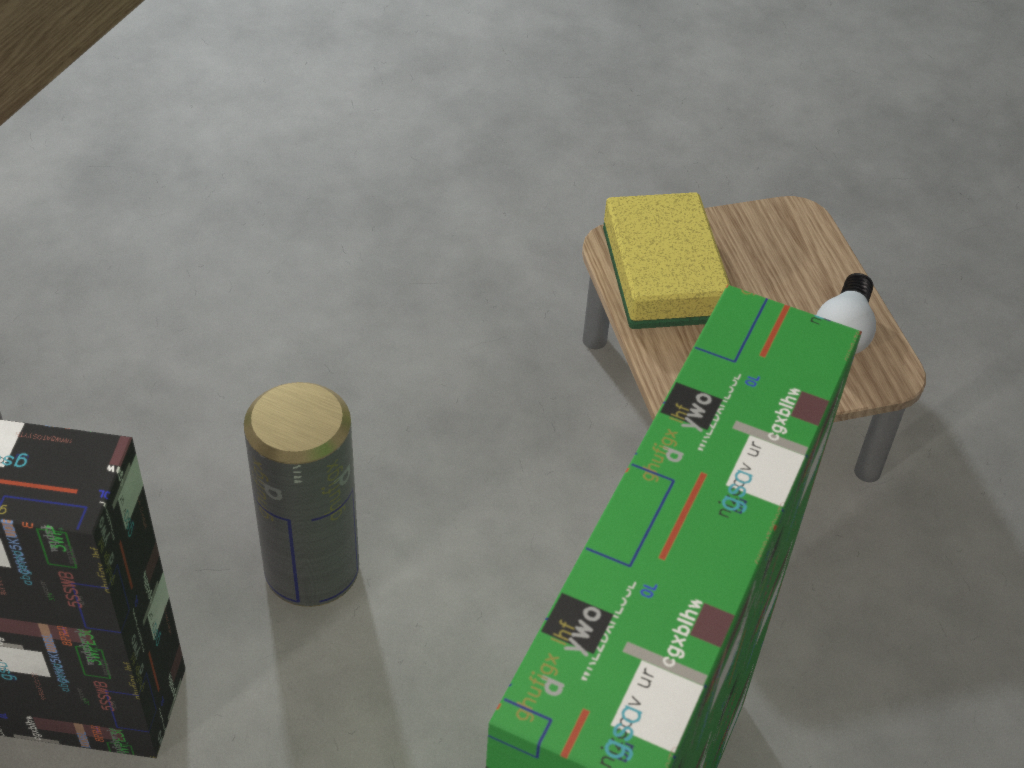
Question: What distance separates the can at (304, 492) from pixel (173, 583)?
Answer: 13 cm

Question: So how far away from us is the sponge at (664, 259) in this picture?
Answer: 85 cm

Question: Give me the difference in range between pixel (835, 252) and pixel (118, 681), the first being farther.
Answer: 20 cm

Question: pixel (222, 129) vs the can at (304, 492), which is further away
Answer: pixel (222, 129)

Question: Next, the distance between the sponge at (664, 259) and pixel (663, 180).
Answer: 23 cm

Question: What is the Euclidean distance between pixel (118, 681) and pixel (222, 129)?
Answer: 51 cm

Question: Tell me which of pixel (173, 583) and pixel (26, 507) is more distant from the lens.
Answer: pixel (173, 583)

